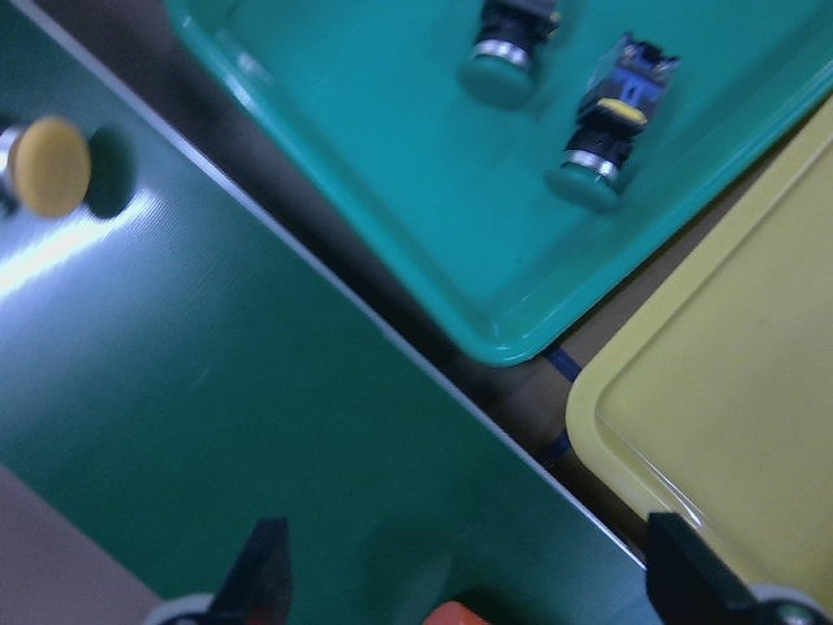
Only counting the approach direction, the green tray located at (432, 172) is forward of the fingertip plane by 16.7 cm.
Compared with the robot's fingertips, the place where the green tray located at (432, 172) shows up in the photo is higher.
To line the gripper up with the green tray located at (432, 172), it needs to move 0.5 cm to the left.
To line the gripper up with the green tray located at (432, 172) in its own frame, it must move 11.2 cm up.
